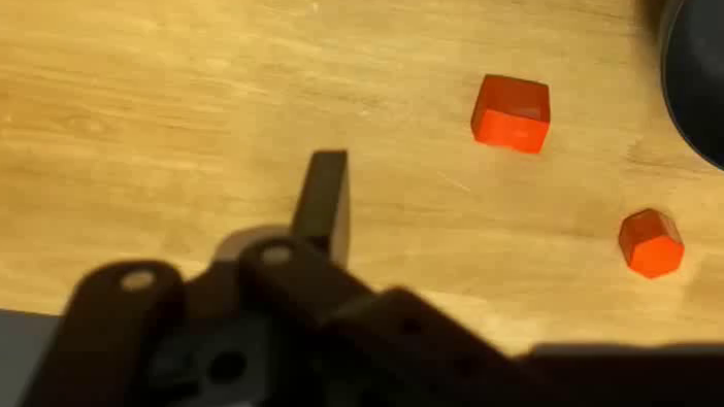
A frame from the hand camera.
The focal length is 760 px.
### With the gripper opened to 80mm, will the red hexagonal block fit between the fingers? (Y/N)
Y.

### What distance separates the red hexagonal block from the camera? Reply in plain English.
Roughly 499mm from the viewpoint.

